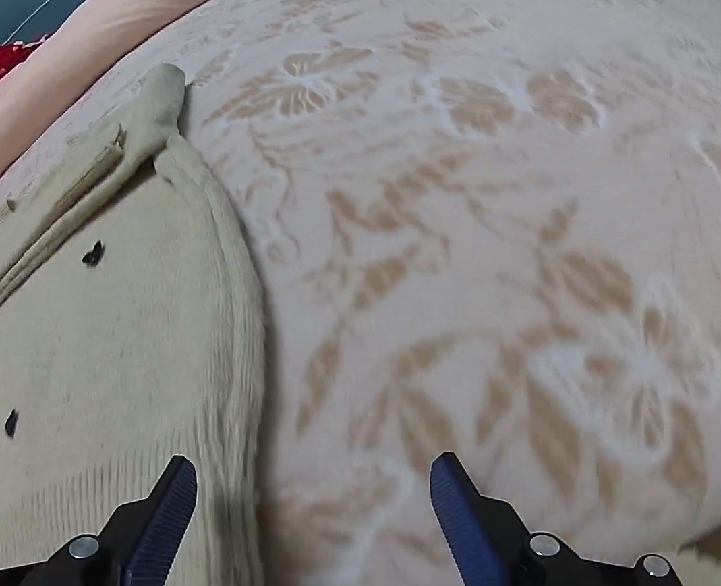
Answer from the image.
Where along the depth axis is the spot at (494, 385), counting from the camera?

130 mm

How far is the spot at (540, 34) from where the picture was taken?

258 mm

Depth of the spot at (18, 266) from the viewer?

282 mm

